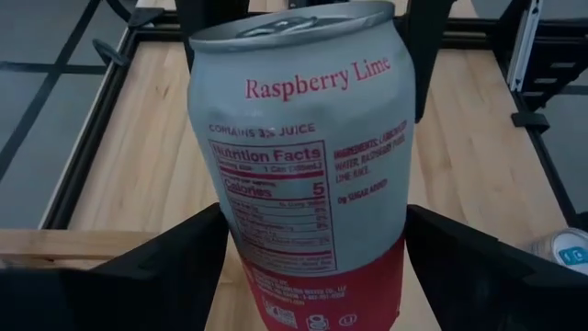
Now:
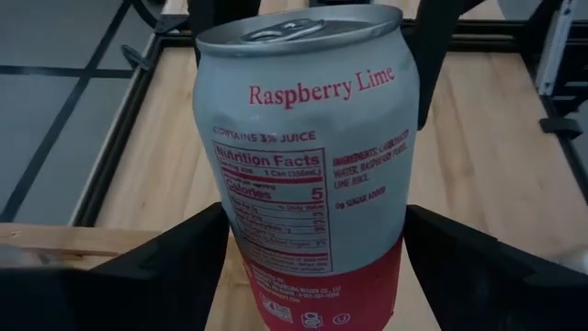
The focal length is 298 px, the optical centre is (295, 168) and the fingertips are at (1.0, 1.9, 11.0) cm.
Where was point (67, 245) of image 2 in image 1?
[36, 249]
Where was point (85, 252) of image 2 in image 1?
[58, 256]
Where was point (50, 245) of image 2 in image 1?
[16, 250]
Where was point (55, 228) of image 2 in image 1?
[22, 232]
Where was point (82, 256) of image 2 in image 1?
[54, 261]
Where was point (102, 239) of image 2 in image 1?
[76, 242]
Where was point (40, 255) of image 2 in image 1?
[6, 261]
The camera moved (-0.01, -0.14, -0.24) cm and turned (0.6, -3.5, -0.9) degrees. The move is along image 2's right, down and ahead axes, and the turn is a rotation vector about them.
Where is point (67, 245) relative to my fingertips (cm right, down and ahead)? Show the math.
In image 1: (36, 249)
Lens distortion: small
With the camera's turn undone = (36, 249) rotated by (-0.6, 3.5, 0.9) degrees = (65, 245)
Shift in x = 65 - 67 = -2 px, too small to triangulate
Depth by eye ≈ 24.8 cm
Right of the camera ≈ -19.3 cm
Down from the camera ≈ 6.5 cm
From the fingertips = (right, down, depth) - fingertips = (-19.3, 6.5, 24.8) - (1.0, 1.9, 11.0) = (-20.3, 4.6, 13.8) cm
Between the fingers? no
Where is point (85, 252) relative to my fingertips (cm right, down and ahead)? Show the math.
In image 1: (58, 256)
Lens distortion: small
With the camera's turn undone = (58, 256) rotated by (-0.6, 3.5, 0.9) degrees = (84, 252)
Shift in x = 84 - 85 = -1 px, too small to triangulate
Depth by eye ≈ 24.5 cm
Right of the camera ≈ -17.5 cm
Down from the camera ≈ 7.0 cm
From the fingertips = (right, down, depth) - fingertips = (-17.5, 7.0, 24.5) - (1.0, 1.9, 11.0) = (-18.5, 5.1, 13.5) cm
Between the fingers? no
